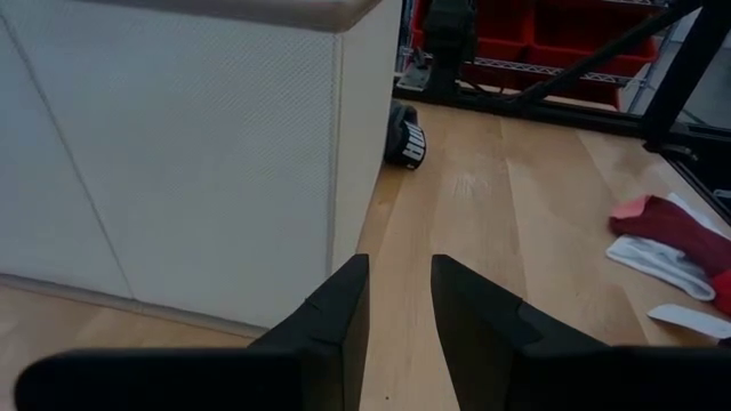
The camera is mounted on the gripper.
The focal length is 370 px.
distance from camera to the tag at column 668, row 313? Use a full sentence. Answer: Along the camera's viewing axis, the tag at column 668, row 313 is 0.291 meters out.
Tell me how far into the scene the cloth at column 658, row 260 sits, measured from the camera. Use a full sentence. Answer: The camera is separated from the cloth at column 658, row 260 by 0.336 meters.
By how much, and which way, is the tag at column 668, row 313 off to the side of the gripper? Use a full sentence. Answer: The lateral move that lines the hand up with the tag at column 668, row 313 is 0.228 meters right.
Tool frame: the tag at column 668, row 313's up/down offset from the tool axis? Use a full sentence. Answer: To line the gripper up with the tag at column 668, row 313 in its own frame, it must move 0.122 meters down.
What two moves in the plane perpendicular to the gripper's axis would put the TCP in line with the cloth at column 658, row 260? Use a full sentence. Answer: The sideways and vertical offset from the gripper's axis to the cloth at column 658, row 260 is 0.256 meters right and 0.104 meters down.
